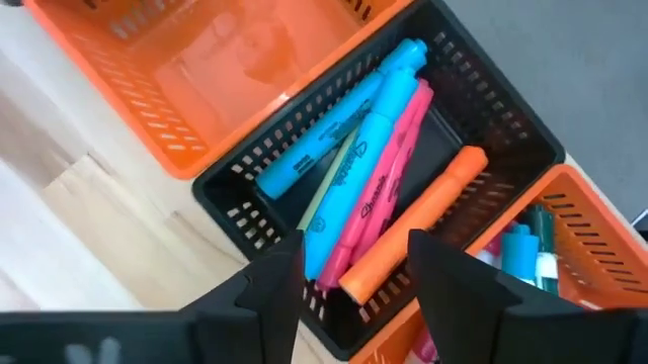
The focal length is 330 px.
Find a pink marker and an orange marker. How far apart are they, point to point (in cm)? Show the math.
Pink marker: at (336, 266), depth ≈ 17.4 cm
Orange marker: at (370, 271), depth ≈ 17.2 cm
Gap across the image ≈ 1.8 cm
Depth gap = 17.4 − 17.2 = 0.2 cm
Straight-line distance = √(gap across the image² + depth gap²) = √(1.8² + 0.2²) = 1.8 cm
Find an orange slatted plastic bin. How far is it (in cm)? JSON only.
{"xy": [601, 252], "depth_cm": 18.2}
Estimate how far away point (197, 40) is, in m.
0.203
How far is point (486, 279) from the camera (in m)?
0.069
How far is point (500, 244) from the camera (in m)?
0.181
